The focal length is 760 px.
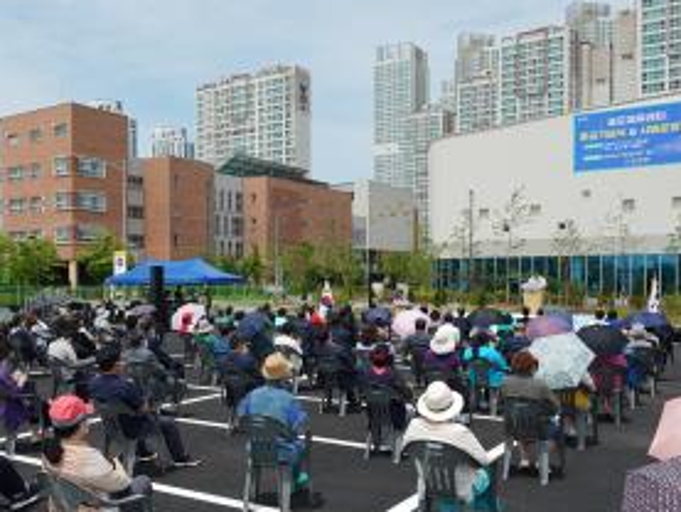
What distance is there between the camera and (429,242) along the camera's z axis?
66.0 m

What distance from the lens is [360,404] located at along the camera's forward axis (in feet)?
41.9

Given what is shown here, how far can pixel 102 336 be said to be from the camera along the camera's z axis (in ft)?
51.5

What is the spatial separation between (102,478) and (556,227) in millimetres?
62531

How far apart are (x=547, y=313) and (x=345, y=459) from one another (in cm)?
541

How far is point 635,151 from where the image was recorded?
61265 millimetres

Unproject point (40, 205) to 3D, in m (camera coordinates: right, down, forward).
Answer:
(-28.79, -4.76, 70.66)

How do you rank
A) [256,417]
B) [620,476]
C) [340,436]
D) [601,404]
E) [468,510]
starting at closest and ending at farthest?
[468,510]
[256,417]
[620,476]
[340,436]
[601,404]

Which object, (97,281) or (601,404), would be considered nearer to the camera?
(601,404)

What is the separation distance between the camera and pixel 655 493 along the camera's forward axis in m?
2.83

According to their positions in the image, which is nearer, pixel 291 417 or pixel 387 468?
pixel 291 417

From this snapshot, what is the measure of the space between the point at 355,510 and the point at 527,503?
5.73 feet

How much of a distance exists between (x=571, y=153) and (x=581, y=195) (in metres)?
3.46

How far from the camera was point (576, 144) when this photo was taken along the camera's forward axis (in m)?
63.8

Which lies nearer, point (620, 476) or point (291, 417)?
point (291, 417)

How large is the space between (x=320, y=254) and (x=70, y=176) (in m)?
25.2

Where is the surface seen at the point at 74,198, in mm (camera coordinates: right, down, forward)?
(-24732, -5287, 68868)

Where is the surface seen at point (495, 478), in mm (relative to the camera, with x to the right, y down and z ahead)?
(1309, 1928, 6634)

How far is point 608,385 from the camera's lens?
37.6 feet

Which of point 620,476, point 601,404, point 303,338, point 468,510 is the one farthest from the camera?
point 303,338

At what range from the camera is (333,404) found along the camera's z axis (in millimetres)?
12928

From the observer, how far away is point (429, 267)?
65.1m

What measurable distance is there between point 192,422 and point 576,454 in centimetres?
555
